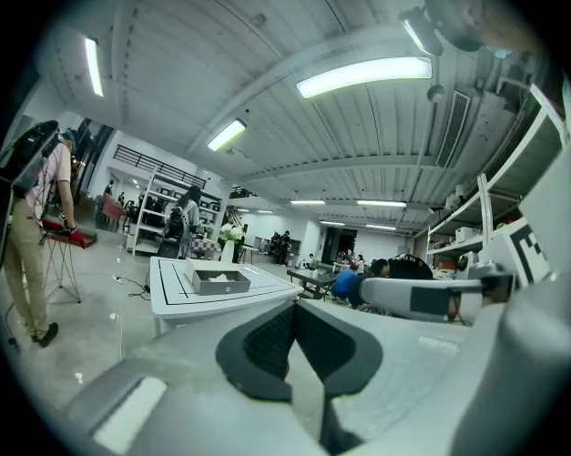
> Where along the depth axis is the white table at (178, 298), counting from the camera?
0.37 m.
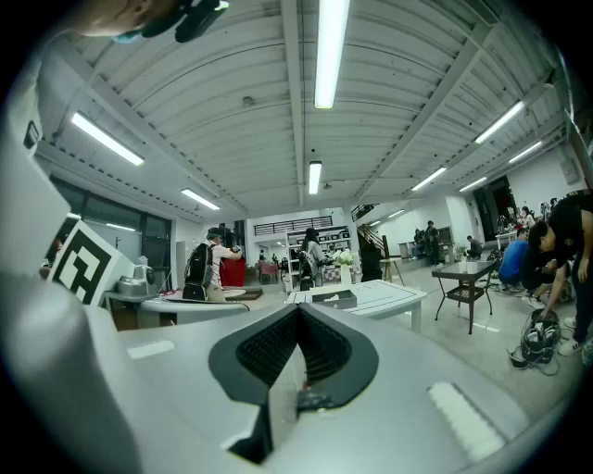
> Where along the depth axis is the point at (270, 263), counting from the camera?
4.40 m.
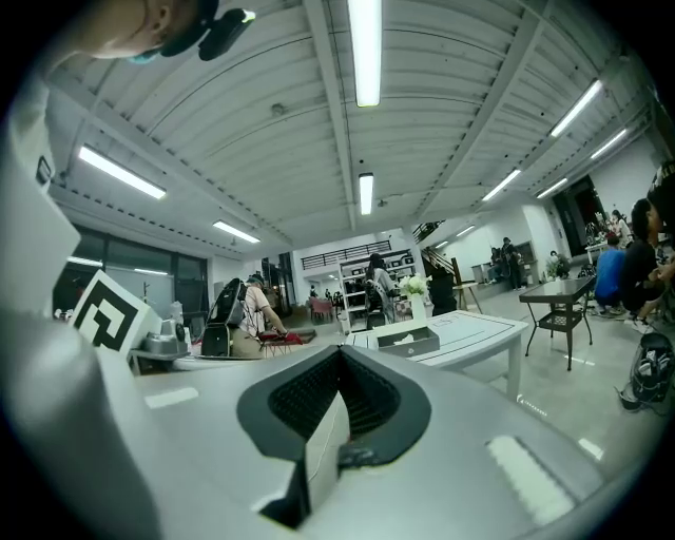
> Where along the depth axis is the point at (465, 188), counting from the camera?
2.74 m.
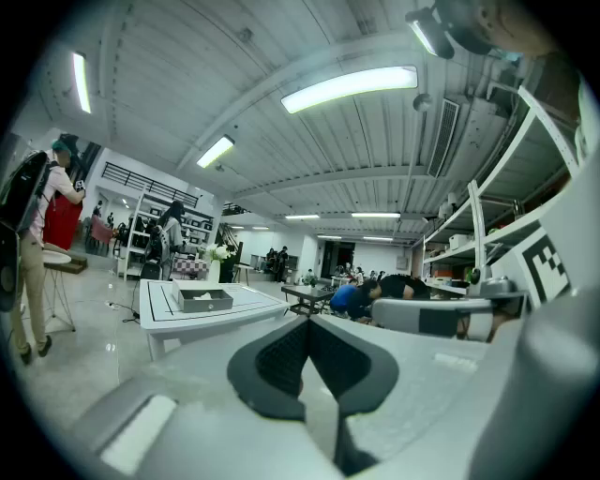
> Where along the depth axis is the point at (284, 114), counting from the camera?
1.44 m.
